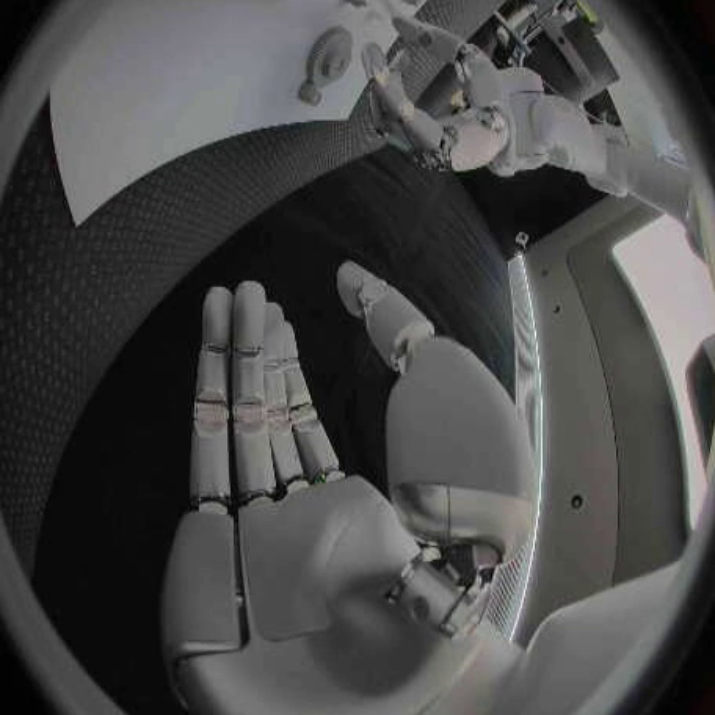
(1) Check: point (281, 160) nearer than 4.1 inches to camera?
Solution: no
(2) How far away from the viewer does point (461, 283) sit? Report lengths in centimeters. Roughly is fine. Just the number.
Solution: 144
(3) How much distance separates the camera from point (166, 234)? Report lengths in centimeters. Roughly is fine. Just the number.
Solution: 14
